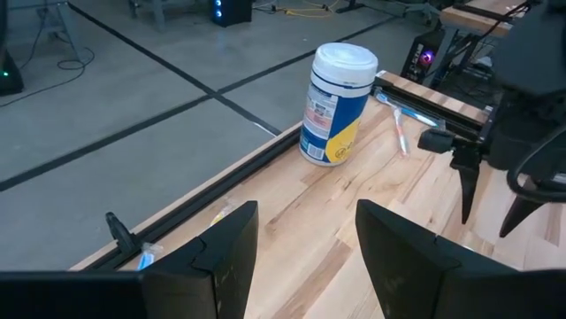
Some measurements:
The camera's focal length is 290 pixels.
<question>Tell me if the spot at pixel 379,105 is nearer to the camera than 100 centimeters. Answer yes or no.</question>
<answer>Yes.</answer>
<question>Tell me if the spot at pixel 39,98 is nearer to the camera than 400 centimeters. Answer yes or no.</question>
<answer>Yes.</answer>
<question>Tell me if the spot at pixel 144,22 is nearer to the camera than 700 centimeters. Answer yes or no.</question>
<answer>Yes.</answer>
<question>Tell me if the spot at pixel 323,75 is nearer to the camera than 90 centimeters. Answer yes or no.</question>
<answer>Yes.</answer>
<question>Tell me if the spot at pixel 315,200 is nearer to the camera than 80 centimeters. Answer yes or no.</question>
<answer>Yes.</answer>
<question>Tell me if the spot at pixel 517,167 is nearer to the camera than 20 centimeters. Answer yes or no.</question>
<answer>No.</answer>
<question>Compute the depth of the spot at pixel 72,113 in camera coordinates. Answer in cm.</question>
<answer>205.4 centimeters.</answer>
